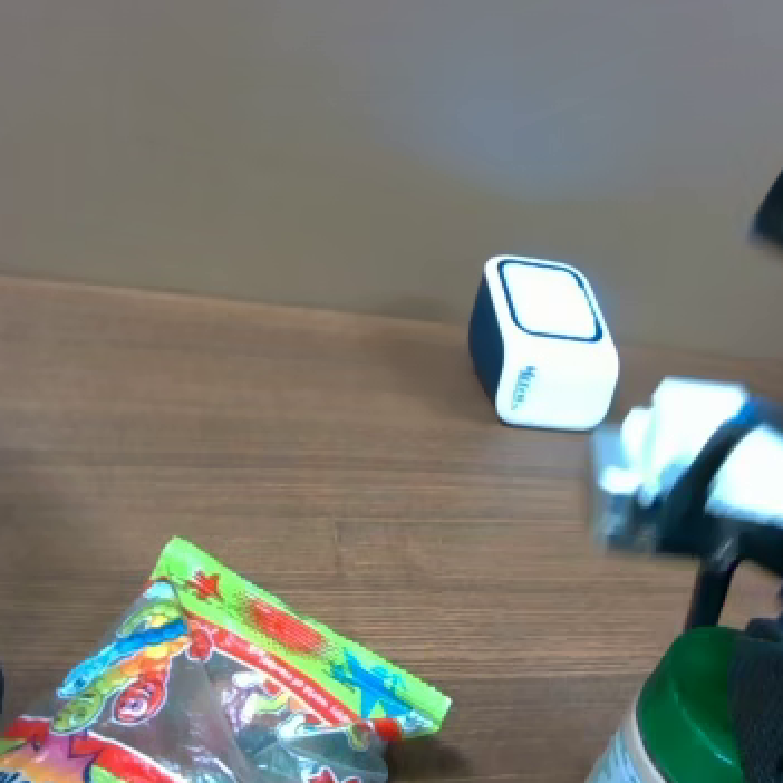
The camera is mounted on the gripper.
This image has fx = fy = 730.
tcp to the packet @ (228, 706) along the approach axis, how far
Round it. Approx. 0.12 m
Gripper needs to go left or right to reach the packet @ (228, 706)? Left
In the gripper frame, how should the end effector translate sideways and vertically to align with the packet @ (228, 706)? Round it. Left: 0.05 m and down: 0.14 m
